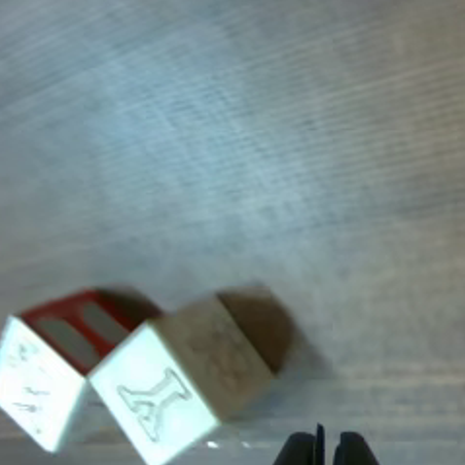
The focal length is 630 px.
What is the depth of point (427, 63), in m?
0.145
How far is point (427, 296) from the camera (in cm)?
15.5
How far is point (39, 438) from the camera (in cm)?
17.8
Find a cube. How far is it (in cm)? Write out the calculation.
Pixel: (179, 378)
Edges: (117, 420), (241, 332)
Size in pixels = sqrt((241 - 117)^2 + (420 - 332)^2) = 152 px
Actual size ≈ 3.9 cm
Distance from the camera = focal length * actual size / size in pixels = 630 * 3.9 / 152 = 16.2 cm
